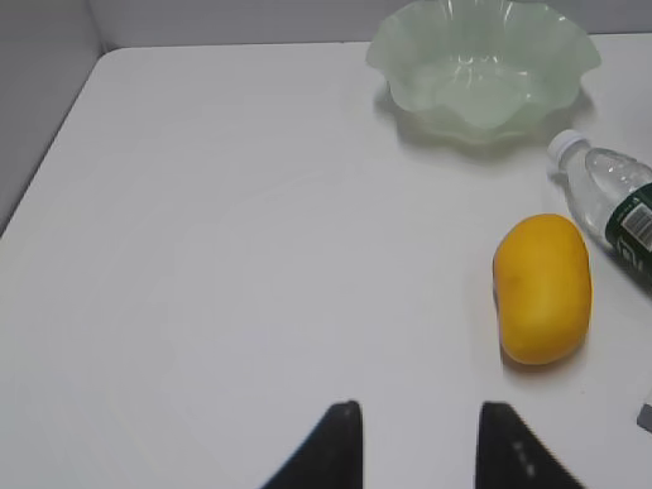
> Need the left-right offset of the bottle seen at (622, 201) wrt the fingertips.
Estimate: 15.0 cm right.
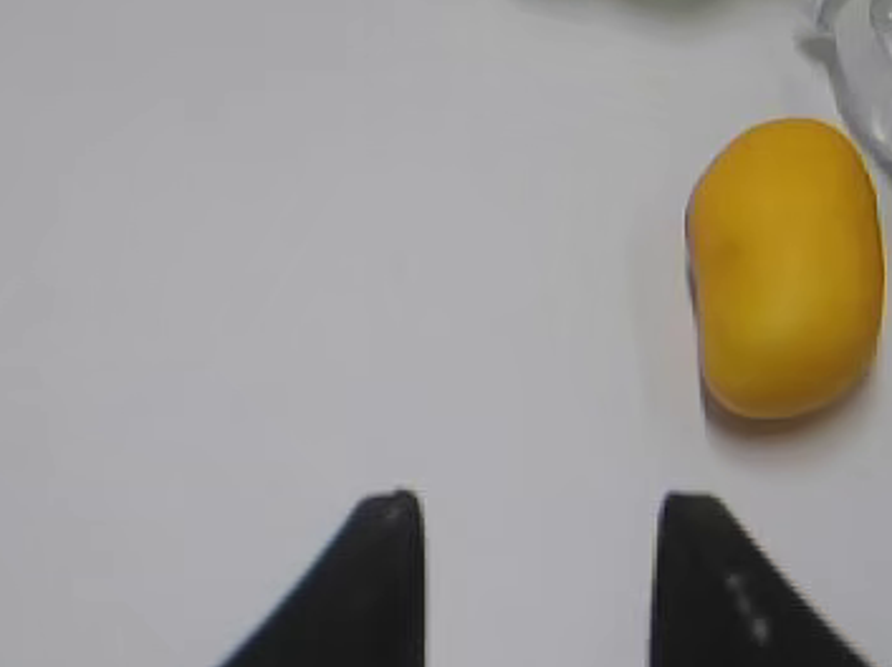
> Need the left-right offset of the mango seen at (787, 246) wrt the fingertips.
Estimate: 8.4 cm right.
